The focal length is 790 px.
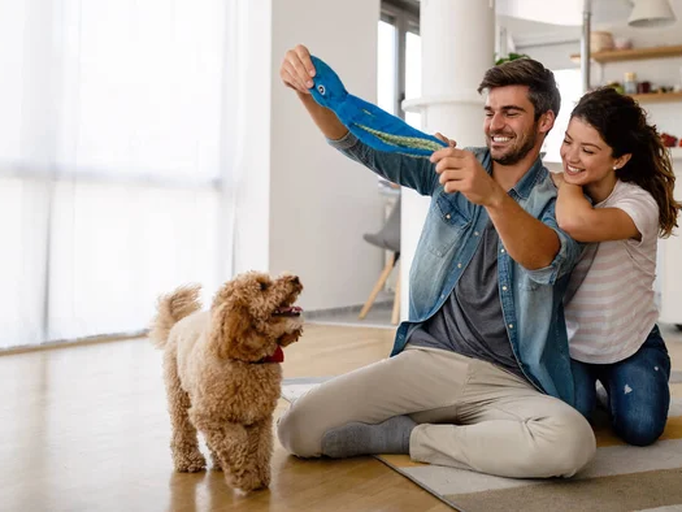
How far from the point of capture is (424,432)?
5.79 feet

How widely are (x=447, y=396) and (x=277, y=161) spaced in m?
3.01

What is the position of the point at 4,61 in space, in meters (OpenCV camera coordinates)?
(-1.38, -0.80, 3.26)

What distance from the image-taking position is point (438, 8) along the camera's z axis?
363 centimetres

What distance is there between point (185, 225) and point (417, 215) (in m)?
1.25

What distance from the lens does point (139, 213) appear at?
12.8 ft

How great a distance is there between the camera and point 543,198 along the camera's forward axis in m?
1.81

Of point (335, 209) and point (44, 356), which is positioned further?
point (335, 209)

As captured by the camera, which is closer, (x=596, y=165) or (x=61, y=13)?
(x=596, y=165)

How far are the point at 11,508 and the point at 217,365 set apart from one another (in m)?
0.45

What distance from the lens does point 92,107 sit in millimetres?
3653

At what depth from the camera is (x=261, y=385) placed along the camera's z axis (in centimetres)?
155

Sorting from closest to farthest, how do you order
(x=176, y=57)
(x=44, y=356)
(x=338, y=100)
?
(x=338, y=100) → (x=44, y=356) → (x=176, y=57)

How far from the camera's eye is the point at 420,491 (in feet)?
5.15

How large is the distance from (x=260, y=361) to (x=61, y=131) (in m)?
2.38

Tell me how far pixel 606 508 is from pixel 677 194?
10.8ft

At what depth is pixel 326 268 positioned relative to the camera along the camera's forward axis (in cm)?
501

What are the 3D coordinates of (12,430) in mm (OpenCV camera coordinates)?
(-843, 448, 2035)

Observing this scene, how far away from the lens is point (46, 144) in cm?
346

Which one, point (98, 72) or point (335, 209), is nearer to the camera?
point (98, 72)

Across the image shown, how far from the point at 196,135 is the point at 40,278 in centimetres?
118

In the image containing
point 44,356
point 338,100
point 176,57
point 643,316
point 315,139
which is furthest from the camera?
point 315,139

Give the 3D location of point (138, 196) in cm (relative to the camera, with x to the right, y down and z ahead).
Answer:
(-100, -29, 390)
